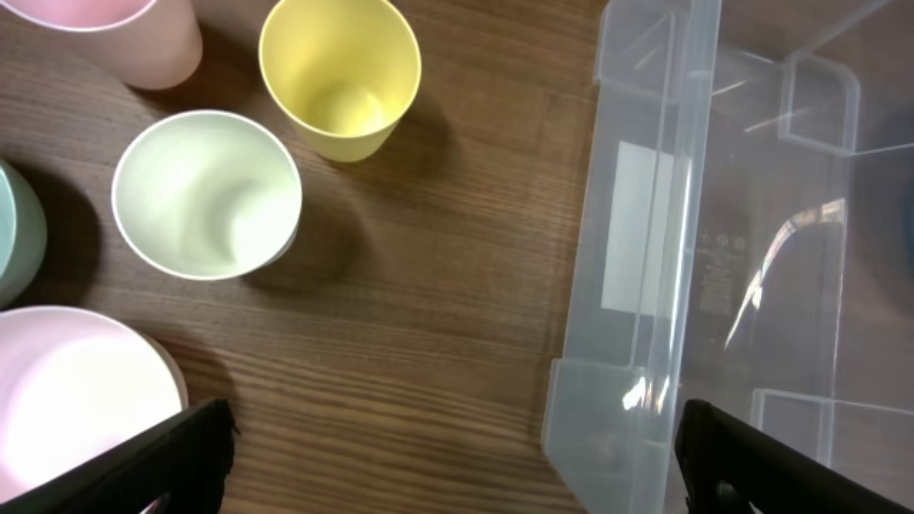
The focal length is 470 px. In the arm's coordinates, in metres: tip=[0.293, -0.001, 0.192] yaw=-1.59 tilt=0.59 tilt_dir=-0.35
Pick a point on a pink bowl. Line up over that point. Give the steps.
Pink bowl: at (90, 377)
Going straight down, the gripper lands at: (386, 339)
Error right in the picture ≈ -0.167 m
Error up in the picture ≈ -0.020 m
Picture right, in the arm's axes = (cos(yaw), sin(yaw)) = (cos(-1.59), sin(-1.59)) = (-0.019, -1.000)
Picture up, in the arm's axes = (-sin(yaw), cos(yaw)) = (1.000, -0.019)
Move = error right · picture right + error up · picture up = -0.167 · (-0.019, -1.000) + (-0.020) · (1.000, -0.019) = (-0.017, 0.167) m
Goal = tip + move = (0.293, -0.001) + (-0.017, 0.167) = (0.276, 0.166) m
Distance to move = √((-0.017)² + 0.167²) = 0.168 m
Lined up before moving (within 0.02 m)? 0.168 ≥ 0.02, so no
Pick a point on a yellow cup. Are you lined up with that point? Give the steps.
Yellow cup: at (340, 62)
Going straight down, the gripper lands at: (386, 339)
Error right in the picture ≈ -0.034 m
Error up in the picture ≈ 0.170 m
Picture right, in the arm's axes = (cos(yaw), sin(yaw)) = (cos(-1.59), sin(-1.59)) = (-0.019, -1.000)
Picture up, in the arm's axes = (-sin(yaw), cos(yaw)) = (1.000, -0.019)
Move = error right · picture right + error up · picture up = -0.034 · (-0.019, -1.000) + 0.170 · (1.000, -0.019) = (0.171, 0.031) m
Goal = tip + move = (0.293, -0.001) + (0.171, 0.031) = (0.464, 0.030) m
Distance to move = √(0.171² + 0.031²) = 0.174 m
Lined up (within 0.02 m)? 0.174 ≥ 0.02, so no
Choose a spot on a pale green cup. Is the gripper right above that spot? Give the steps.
Pale green cup: at (23, 227)
Going straight down, the gripper lands at: (386, 339)
Error right in the picture ≈ -0.182 m
Error up in the picture ≈ 0.059 m
Picture right, in the arm's axes = (cos(yaw), sin(yaw)) = (cos(-1.59), sin(-1.59)) = (-0.019, -1.000)
Picture up, in the arm's axes = (-sin(yaw), cos(yaw)) = (1.000, -0.019)
Move = error right · picture right + error up · picture up = -0.182 · (-0.019, -1.000) + 0.059 · (1.000, -0.019) = (0.062, 0.181) m
Goal = tip + move = (0.293, -0.001) + (0.062, 0.181) = (0.355, 0.180) m
Distance to move = √(0.062² + 0.181²) = 0.191 m
Lined up (within 0.02 m)? 0.191 ≥ 0.02, so no
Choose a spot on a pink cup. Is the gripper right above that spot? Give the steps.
Pink cup: at (134, 36)
Going straight down, the gripper lands at: (386, 339)
Error right in the picture ≈ -0.125 m
Error up in the picture ≈ 0.146 m
Picture right, in the arm's axes = (cos(yaw), sin(yaw)) = (cos(-1.59), sin(-1.59)) = (-0.019, -1.000)
Picture up, in the arm's axes = (-sin(yaw), cos(yaw)) = (1.000, -0.019)
Move = error right · picture right + error up · picture up = -0.125 · (-0.019, -1.000) + 0.146 · (1.000, -0.019) = (0.148, 0.122) m
Goal = tip + move = (0.293, -0.001) + (0.148, 0.122) = (0.441, 0.121) m
Distance to move = √(0.148² + 0.122²) = 0.192 m
Lined up (within 0.02 m)? 0.192 ≥ 0.02, so no
